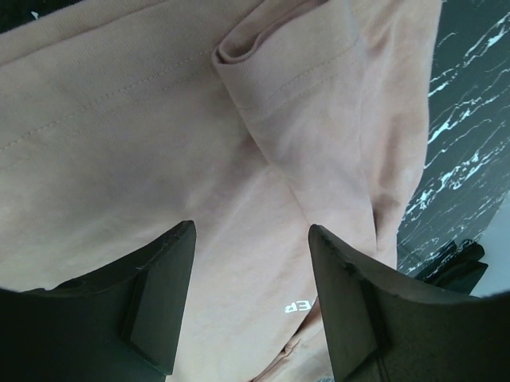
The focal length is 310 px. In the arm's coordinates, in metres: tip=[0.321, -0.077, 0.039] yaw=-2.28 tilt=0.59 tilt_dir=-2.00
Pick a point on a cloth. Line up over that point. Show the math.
Cloth: pixel (259, 121)
Going straight down, the gripper lands at: (221, 197)
Error right in the image ≈ 0.010 m
Error up in the image ≈ 0.052 m
Image right, in the arm's axes = (cos(yaw), sin(yaw)) = (cos(-2.28), sin(-2.28)) = (-0.651, -0.759)
Image up, in the arm's axes = (-sin(yaw), cos(yaw)) = (0.759, -0.651)
Move = error right × image right + error up × image up = 0.010 × (-0.651, -0.759) + 0.052 × (0.759, -0.651) = (0.033, -0.041) m
Goal = tip + move = (0.321, -0.077) + (0.033, -0.041) = (0.354, -0.118) m
Distance to move = √(0.033² + (-0.041)²) = 0.053 m
Lined up already (within 0.02 m)? 0.053 ≥ 0.02, so no
